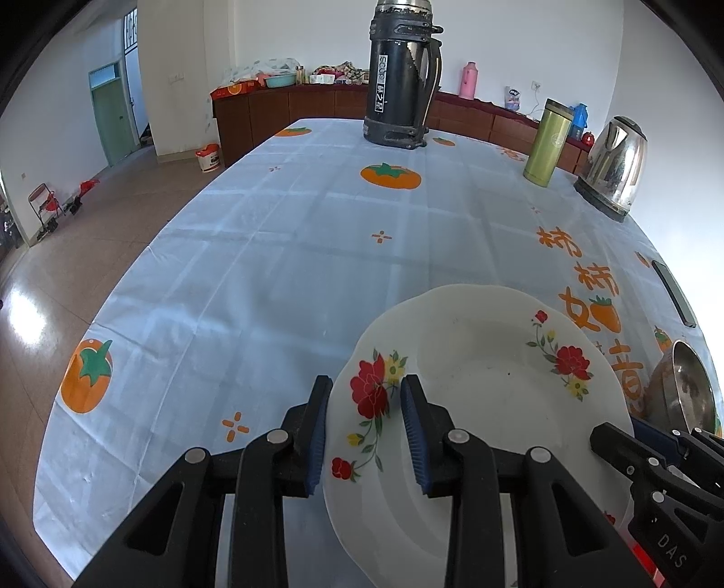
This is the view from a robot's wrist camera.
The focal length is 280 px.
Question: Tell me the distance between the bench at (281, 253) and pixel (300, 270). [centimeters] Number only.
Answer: 3.3

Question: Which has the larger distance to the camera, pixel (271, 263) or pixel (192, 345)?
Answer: pixel (271, 263)

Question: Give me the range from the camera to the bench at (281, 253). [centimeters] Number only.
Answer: 25.4

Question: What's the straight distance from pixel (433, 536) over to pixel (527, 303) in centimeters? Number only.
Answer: 13.9

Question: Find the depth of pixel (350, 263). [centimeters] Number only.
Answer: 24.9

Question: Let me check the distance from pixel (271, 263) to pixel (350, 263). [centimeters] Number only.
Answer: 7.4

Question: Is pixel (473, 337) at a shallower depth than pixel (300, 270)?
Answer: yes

